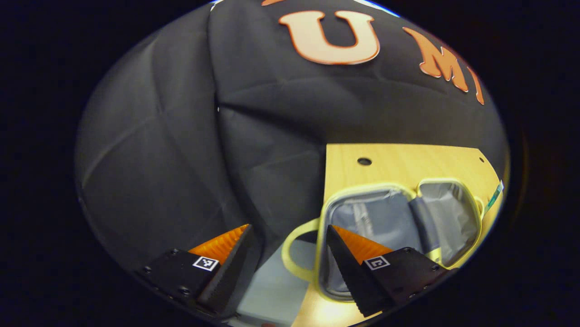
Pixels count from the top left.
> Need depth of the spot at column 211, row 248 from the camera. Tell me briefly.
Looks like 8.9 centimeters.
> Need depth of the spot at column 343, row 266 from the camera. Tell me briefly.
Looks like 8.1 centimeters.
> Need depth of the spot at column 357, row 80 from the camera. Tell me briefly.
Looks like 35.2 centimeters.
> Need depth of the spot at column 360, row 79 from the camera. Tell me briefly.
Looks like 34.7 centimeters.
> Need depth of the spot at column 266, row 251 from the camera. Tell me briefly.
Looks like 75.5 centimeters.
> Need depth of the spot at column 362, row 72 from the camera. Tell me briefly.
Looks like 32.5 centimeters.
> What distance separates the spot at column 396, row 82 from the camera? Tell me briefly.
Depth: 31.5 centimeters.
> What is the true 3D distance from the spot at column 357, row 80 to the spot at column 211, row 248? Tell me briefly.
Roughly 55.2 centimeters.
